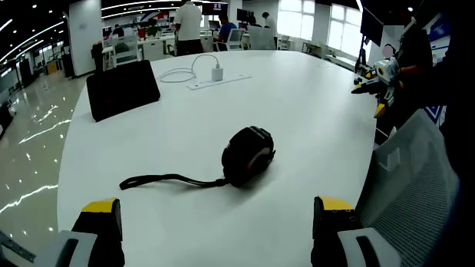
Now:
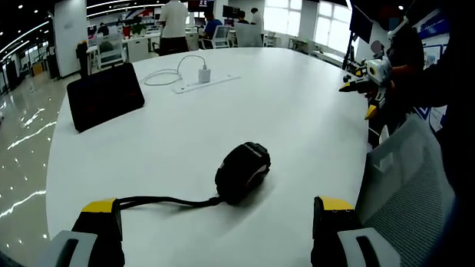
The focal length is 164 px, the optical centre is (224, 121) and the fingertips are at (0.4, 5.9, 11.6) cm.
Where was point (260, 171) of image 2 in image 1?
[263, 153]
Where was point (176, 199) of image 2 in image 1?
[183, 177]
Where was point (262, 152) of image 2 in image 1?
[265, 135]
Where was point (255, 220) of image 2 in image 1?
[259, 203]
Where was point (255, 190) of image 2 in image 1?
[261, 175]
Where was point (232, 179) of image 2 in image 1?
[238, 160]
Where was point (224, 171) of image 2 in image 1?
[230, 151]
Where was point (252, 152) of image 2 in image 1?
[255, 133]
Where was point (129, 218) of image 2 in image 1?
[136, 197]
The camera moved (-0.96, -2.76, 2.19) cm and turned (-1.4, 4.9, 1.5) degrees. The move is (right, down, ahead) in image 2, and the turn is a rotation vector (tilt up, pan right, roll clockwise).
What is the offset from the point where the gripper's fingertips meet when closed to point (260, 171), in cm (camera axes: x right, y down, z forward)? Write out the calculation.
Same point in image 1: (263, 153)
Lens distortion: small
Without the rotation = (263, 153) rotated by (1.4, -4.9, -1.5) degrees = (249, 148)
Parallax in y = 148 - 171 = -23 px
Pixels from centre = 148 - 121 = 27 px
Depth = (focal length * move down - pixels from centre * move ahead) / parallax = (164 * (-2.76) - 27 * 2.19) / (-23) = (-452.64 - 59.13) / (-23) = -511.77 / (-23) = 22.3 cm
Right of the camera ≈ 5.1 cm
Down from the camera ≈ 7.2 cm
From the fingertips = (right, down, depth) - fingertips = (5.1, 7.2, 22.3) - (0.4, 5.9, 11.6) = (4.7, 1.3, 10.7) cm
Between the fingers? no
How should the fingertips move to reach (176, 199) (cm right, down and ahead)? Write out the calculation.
Same point in image 1: (183, 177)
Lens distortion: too large to triangulate
Depth by eye ≈ 21.5 cm
Right of the camera ≈ -7.1 cm
Down from the camera ≈ 11.4 cm
From the fingertips = (right, down, depth) - fingertips = (-7.1, 11.4, 21.5) - (0.4, 5.9, 11.6) = (-7.5, 5.5, 9.9) cm
Between the fingers? no
